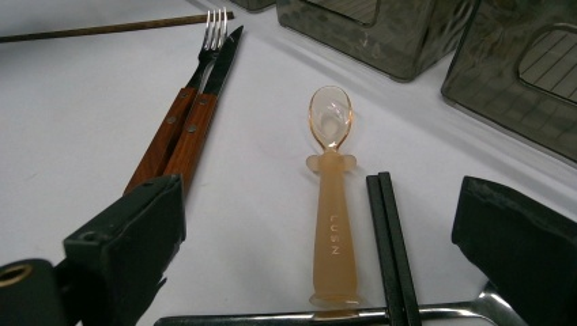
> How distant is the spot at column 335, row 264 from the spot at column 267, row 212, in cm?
4.9 cm
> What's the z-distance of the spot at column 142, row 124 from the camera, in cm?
21.0 cm
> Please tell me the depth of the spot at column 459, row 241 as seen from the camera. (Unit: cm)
8.8 cm
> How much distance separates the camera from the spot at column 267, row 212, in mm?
155 mm
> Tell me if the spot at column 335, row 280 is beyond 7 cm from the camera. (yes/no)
Yes
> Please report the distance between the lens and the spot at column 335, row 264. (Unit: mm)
119 mm
